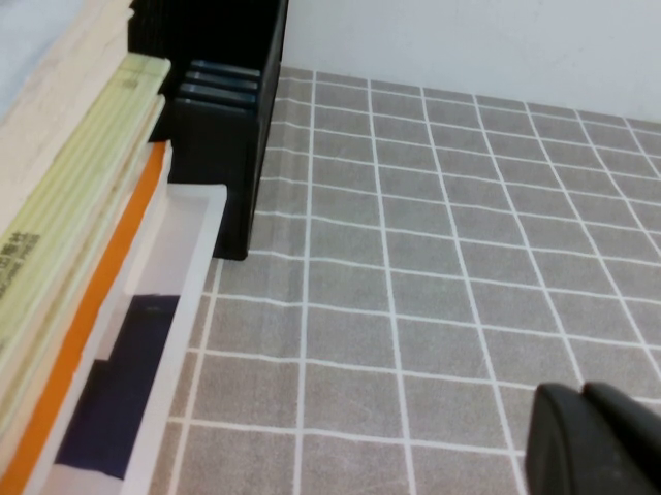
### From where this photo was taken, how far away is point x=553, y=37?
approximately 553 mm

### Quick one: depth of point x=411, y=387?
approximately 309 mm

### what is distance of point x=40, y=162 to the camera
approximately 191 mm

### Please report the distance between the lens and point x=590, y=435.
approximately 88 mm

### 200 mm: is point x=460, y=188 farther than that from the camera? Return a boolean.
true

